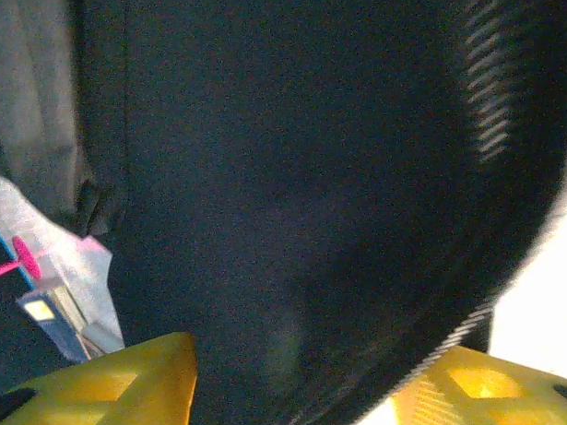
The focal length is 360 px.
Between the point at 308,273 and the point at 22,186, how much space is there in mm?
188

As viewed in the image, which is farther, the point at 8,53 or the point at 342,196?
the point at 8,53

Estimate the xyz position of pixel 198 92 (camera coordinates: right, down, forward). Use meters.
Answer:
(-0.034, -0.048, 0.144)

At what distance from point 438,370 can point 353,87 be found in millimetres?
79

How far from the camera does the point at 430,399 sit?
6.5cm

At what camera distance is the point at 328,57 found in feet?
0.36

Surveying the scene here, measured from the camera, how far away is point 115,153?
0.629 ft

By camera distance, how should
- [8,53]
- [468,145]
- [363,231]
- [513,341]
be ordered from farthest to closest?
[8,53], [513,341], [363,231], [468,145]

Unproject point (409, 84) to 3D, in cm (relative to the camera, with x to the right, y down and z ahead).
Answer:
(3.5, -3.5, 9.8)

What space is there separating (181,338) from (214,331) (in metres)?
0.07

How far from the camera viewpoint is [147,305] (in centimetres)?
18.7

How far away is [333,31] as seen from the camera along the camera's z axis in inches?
4.17

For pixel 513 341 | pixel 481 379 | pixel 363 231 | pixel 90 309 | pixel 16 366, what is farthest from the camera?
pixel 16 366

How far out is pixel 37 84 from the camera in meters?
0.18

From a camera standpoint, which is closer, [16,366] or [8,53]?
[8,53]

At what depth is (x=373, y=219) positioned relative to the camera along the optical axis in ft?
0.36

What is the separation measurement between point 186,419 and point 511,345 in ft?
0.39

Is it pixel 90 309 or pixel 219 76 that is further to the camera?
pixel 90 309

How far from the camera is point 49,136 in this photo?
0.20 meters

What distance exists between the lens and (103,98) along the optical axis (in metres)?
0.18

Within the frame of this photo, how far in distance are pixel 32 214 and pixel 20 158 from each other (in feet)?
0.93

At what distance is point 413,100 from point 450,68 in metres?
0.01

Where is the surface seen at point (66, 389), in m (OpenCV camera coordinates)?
(-0.039, 0.032, 0.064)
